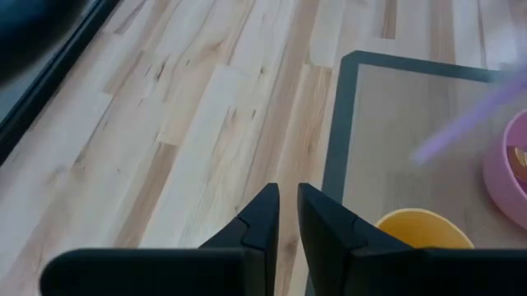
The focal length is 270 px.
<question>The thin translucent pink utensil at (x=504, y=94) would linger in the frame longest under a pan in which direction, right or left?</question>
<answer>right</answer>
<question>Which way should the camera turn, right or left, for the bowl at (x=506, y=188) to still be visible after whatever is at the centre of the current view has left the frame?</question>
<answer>right</answer>
